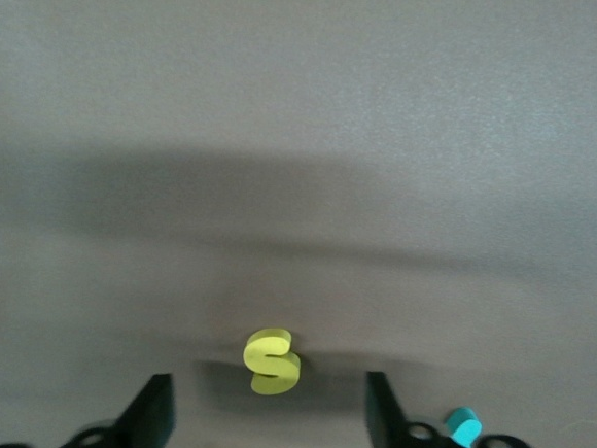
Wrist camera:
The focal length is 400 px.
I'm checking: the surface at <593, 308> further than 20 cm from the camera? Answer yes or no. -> no
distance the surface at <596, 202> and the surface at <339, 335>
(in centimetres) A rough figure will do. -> Roughly 11 cm in a straight line.
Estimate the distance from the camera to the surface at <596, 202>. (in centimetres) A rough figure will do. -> Roughly 15 cm.
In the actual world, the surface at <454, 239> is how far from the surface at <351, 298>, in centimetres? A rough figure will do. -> I get 4 cm.
